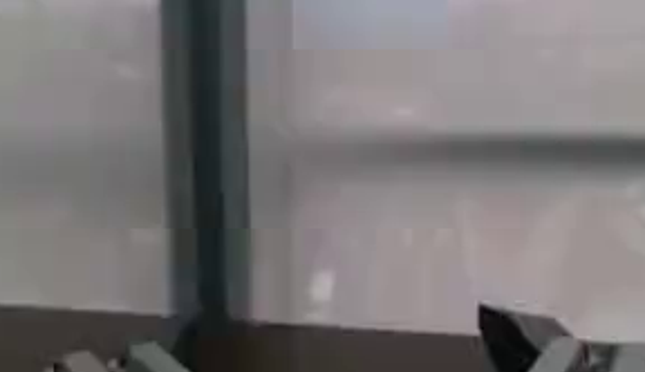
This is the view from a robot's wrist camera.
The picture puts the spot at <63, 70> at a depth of 0.844 meters.
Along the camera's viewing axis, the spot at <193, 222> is 0.878 meters out.
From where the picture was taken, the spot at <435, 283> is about 0.861 meters away.
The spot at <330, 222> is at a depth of 0.860 meters.
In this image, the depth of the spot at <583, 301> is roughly 0.845 meters.
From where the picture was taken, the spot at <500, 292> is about 0.852 meters away.
